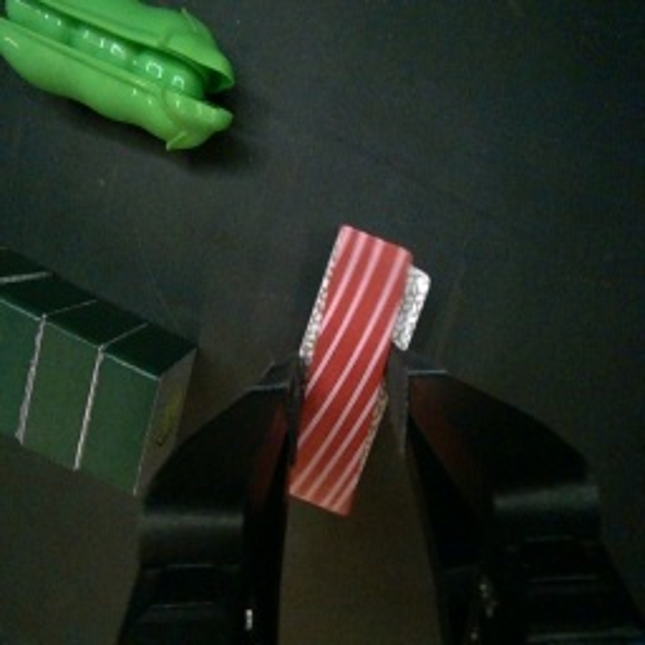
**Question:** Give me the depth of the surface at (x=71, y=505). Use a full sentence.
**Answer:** The camera's distance to the surface at (x=71, y=505) comes out to 17.7 cm.

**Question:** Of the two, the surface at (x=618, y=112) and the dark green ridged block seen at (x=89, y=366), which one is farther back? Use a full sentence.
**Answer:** In this photo, of the surface at (x=618, y=112) and the dark green ridged block seen at (x=89, y=366), the more distant one is the surface at (x=618, y=112).

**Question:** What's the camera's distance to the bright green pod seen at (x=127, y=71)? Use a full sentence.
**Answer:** The depth of the bright green pod seen at (x=127, y=71) is 12.9 cm.

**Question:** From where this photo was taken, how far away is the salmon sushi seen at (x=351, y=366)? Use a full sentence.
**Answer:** The photo places the salmon sushi seen at (x=351, y=366) at a depth of 13.9 cm.

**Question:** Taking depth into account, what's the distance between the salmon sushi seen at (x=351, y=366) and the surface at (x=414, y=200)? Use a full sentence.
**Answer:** A string stretched from the salmon sushi seen at (x=351, y=366) to the surface at (x=414, y=200) would measure 5.8 cm.

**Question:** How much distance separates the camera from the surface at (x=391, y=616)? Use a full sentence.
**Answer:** The surface at (x=391, y=616) appears at a camera distance of 17.6 cm.

